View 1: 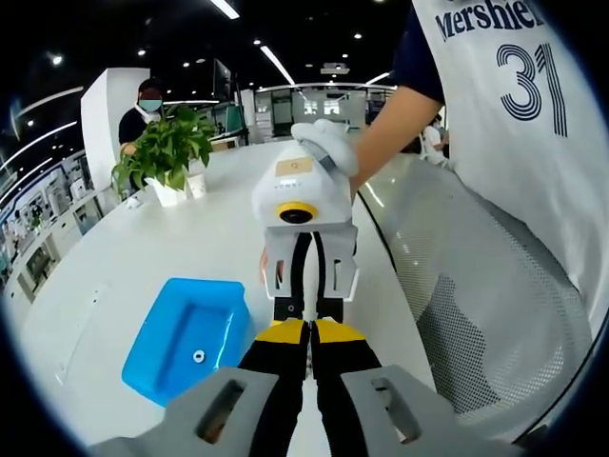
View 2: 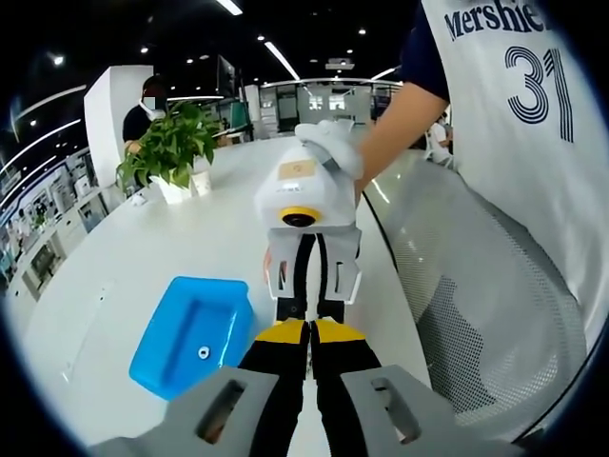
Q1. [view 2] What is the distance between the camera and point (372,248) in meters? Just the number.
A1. 0.343

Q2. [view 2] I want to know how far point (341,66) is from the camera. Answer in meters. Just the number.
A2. 4.140

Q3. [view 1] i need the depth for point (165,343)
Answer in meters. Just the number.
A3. 0.180

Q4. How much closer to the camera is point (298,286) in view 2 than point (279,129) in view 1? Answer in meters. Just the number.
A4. 5.257

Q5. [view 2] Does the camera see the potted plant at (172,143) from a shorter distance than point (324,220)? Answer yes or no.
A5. No.

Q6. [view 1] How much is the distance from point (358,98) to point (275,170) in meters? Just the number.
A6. 6.269

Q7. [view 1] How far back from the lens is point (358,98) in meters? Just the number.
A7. 4.864

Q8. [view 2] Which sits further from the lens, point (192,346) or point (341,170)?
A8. point (192,346)

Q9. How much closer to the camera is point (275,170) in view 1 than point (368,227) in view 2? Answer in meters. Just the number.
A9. 0.268

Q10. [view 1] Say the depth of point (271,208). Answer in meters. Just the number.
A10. 0.135

